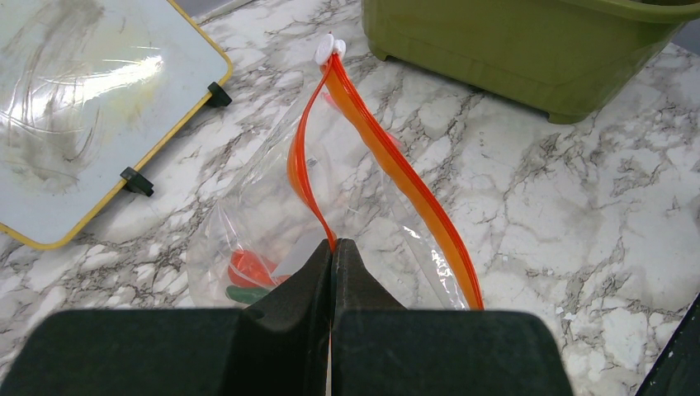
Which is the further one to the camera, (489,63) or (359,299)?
(489,63)

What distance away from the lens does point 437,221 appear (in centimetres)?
18.5

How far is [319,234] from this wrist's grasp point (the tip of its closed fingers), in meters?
0.23

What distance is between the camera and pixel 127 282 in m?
0.35

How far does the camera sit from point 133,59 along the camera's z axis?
0.39 m

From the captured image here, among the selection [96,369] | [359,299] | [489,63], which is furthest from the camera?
[489,63]

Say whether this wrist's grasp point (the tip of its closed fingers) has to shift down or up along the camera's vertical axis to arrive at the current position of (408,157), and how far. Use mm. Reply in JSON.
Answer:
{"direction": "up", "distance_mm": 73}

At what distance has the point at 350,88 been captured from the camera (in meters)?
0.17

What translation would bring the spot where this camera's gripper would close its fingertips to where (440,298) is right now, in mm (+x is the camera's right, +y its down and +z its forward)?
(92, 74, 196)

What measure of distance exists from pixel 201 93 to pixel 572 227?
45.6 centimetres

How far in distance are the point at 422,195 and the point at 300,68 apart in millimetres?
393

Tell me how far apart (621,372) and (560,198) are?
180 mm

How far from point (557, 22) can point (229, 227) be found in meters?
0.39

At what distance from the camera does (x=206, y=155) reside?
43.0 centimetres

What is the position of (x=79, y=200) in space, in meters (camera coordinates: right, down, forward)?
(-0.274, -0.002, 0.355)

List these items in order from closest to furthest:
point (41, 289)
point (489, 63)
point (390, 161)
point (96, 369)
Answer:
point (96, 369)
point (390, 161)
point (41, 289)
point (489, 63)

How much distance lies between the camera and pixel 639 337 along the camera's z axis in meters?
0.33

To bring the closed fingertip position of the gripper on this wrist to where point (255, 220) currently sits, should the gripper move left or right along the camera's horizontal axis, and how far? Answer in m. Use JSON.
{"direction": "left", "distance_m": 0.096}

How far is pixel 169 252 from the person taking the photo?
1.204ft

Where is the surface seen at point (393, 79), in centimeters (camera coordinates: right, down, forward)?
(5.6, -17.2, 49.9)

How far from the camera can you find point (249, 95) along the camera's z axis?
48.1 cm

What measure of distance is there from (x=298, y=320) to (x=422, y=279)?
0.994 ft

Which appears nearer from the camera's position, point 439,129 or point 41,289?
point 41,289

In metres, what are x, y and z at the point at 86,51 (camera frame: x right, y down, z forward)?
(-0.278, -0.157, 0.368)

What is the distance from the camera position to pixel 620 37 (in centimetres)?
33.8

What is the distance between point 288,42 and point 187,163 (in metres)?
0.25

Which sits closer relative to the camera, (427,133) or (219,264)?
(219,264)
